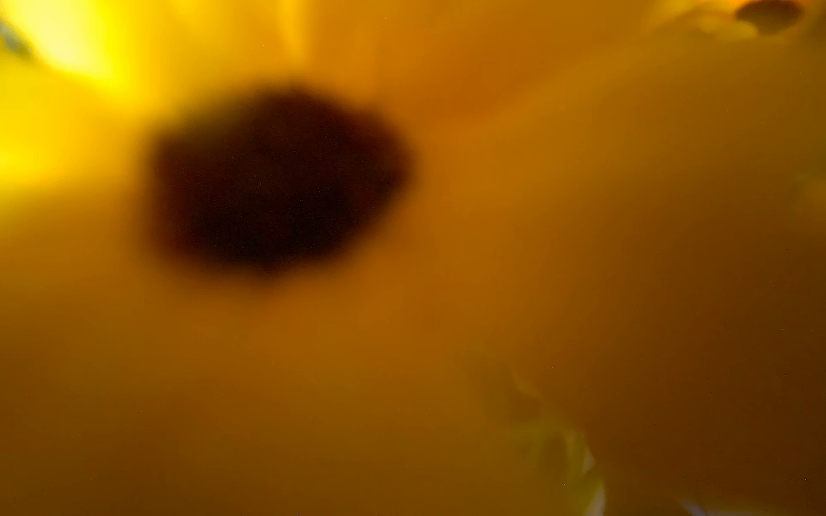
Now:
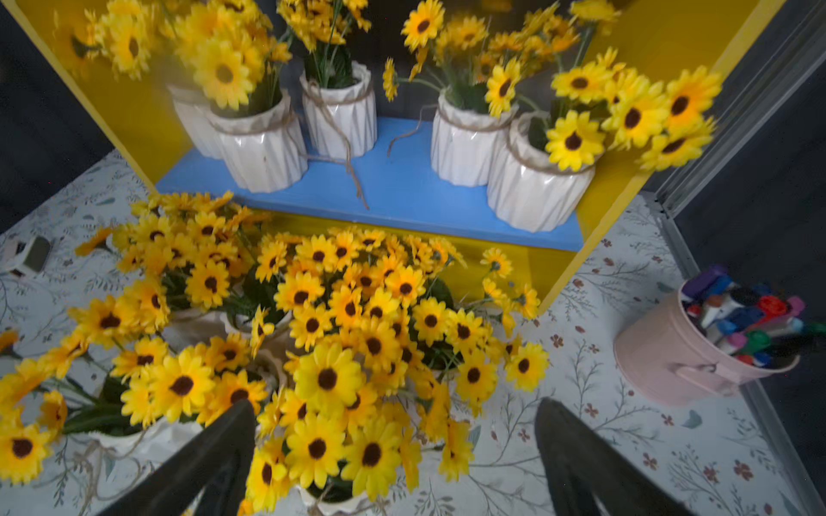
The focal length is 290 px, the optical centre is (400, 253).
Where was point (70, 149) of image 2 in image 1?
out of view
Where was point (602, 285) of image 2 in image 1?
out of view
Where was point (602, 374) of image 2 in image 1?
out of view
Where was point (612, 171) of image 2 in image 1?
out of view
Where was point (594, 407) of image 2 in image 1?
out of view
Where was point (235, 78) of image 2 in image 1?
out of view
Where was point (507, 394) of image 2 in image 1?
out of view
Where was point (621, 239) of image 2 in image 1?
out of view
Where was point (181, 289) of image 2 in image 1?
out of view
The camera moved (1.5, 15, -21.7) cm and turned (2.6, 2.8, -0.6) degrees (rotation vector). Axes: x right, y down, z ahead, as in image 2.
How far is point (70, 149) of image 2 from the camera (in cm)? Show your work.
Same point in image 1: out of view, so can't triangulate
Depth by eye ≈ 61.0 cm
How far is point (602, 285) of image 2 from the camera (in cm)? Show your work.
Same point in image 1: out of view, so can't triangulate
Depth by eye ≈ 44.2 cm
